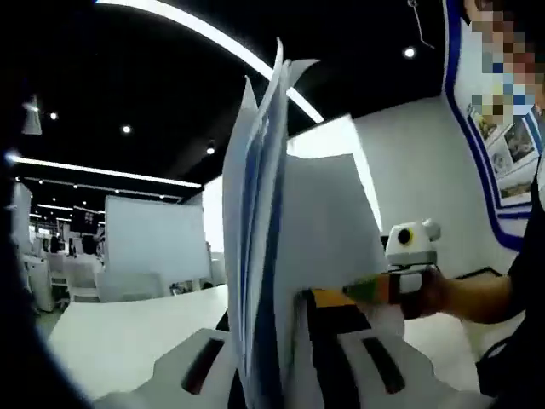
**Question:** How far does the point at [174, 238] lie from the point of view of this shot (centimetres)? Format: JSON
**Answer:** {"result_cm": 113.7}

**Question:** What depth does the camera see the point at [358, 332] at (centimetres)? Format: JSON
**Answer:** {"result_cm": 5.4}

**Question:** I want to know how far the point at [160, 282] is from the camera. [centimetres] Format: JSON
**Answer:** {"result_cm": 78.3}

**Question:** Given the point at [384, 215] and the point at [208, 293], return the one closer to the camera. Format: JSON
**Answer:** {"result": "point at [208, 293]"}

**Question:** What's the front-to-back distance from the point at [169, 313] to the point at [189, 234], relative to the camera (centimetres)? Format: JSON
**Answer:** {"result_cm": 76.1}

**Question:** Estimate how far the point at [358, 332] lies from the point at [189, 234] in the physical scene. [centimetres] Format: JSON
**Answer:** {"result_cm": 148.4}

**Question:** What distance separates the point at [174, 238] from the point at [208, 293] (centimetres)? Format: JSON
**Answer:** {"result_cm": 55.2}

